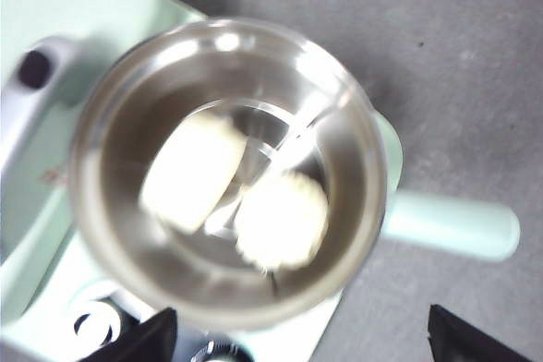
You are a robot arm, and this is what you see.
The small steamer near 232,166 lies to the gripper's left.
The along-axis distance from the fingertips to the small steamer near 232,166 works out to eleven centimetres.
